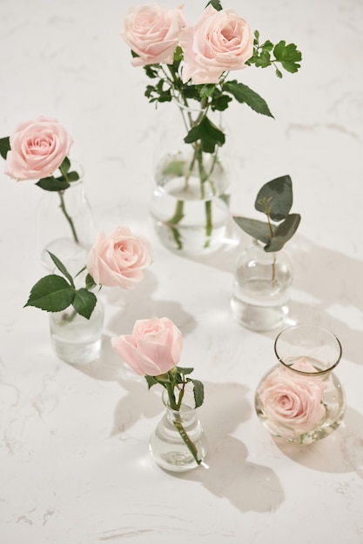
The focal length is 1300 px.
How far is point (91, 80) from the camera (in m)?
1.96
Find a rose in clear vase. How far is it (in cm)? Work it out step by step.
Position in the image: (176, 397)
Endpoints: (144, 319), (191, 468)
Apparent size = sqrt((191 - 144)^2 + (468 - 319)^2) = 156 px
Actual size: about 16.4 cm
Distance = focal length * actual size / apparent size = 1300 * 16.4 / 156 = 136.7 cm
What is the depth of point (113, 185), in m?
1.77
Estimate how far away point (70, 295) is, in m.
1.43
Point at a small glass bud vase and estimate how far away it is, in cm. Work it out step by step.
Position in the image: (302, 387)
Endpoints: (293, 443), (312, 325)
Apparent size = sqrt((312 - 293)^2 + (443 - 325)^2) = 120 px
Actual size: about 13.1 cm
Distance = focal length * actual size / apparent size = 1300 * 13.1 / 120 = 141.9 cm
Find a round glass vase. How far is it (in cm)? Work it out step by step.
Position in the image: (189, 188)
Endpoints: (178, 104), (196, 254)
Apparent size = sqrt((196 - 178)^2 + (254 - 104)^2) = 151 px
Actual size: about 19.1 cm
Distance = focal length * actual size / apparent size = 1300 * 19.1 / 151 = 164.4 cm
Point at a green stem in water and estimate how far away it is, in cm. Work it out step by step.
Position in the image: (179, 421)
Endpoints: (167, 382), (197, 464)
Apparent size = sqrt((197 - 167)^2 + (464 - 382)^2) = 87 px
Actual size: about 9.2 cm
Distance = focal length * actual size / apparent size = 1300 * 9.2 / 87 = 137.5 cm
